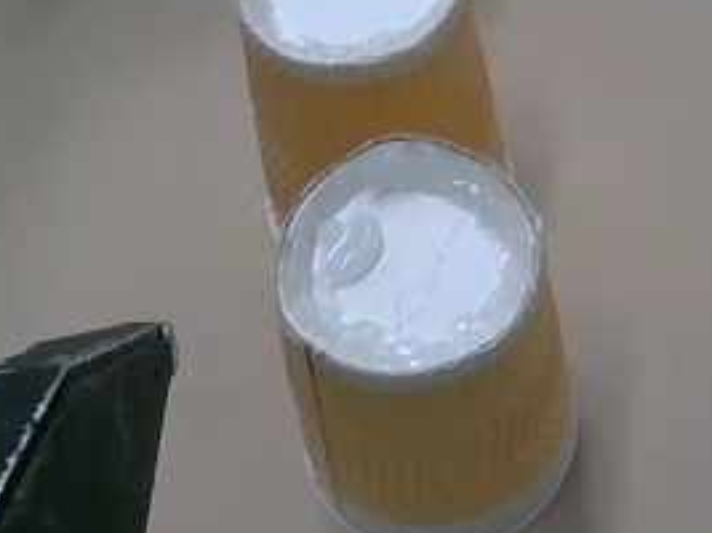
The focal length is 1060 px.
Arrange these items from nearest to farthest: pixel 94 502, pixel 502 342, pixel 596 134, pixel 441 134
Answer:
pixel 94 502 → pixel 502 342 → pixel 441 134 → pixel 596 134

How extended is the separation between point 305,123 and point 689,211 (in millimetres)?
116

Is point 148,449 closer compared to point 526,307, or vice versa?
point 148,449

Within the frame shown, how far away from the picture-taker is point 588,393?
266 millimetres

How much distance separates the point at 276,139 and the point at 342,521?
9.4 centimetres

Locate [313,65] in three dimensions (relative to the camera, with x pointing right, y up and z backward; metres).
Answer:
(-0.009, 0.043, -0.231)

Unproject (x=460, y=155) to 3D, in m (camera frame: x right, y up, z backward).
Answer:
(0.021, 0.022, -0.209)

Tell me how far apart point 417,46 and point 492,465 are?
0.301ft

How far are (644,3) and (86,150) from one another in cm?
18.1

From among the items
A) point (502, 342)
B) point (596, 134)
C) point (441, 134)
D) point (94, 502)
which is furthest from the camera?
point (596, 134)

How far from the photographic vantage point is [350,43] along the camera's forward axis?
0.232 meters

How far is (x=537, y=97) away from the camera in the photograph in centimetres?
31.9

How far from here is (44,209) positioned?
1.058 feet

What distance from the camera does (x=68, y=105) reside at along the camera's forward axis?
1.128 ft

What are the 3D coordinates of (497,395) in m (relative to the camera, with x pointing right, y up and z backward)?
(0.028, -0.025, -0.203)

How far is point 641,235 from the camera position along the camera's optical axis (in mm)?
289

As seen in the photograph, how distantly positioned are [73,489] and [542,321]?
5.68 inches

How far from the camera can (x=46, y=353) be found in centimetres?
8.6

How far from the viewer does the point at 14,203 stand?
0.325 metres

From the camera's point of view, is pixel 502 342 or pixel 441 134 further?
pixel 441 134

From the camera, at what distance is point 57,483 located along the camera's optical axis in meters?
0.071

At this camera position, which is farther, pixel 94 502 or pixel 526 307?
pixel 526 307

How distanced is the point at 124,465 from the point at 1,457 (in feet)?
0.065
